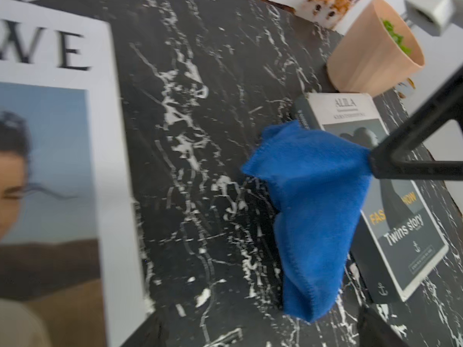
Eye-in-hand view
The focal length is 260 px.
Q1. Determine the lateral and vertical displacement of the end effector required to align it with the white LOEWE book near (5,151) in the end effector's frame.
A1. Move the gripper 0.177 m left and 0.024 m up.

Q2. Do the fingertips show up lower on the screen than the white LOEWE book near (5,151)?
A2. Yes.

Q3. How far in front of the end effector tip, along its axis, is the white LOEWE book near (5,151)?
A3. 0.100 m along the approach axis.

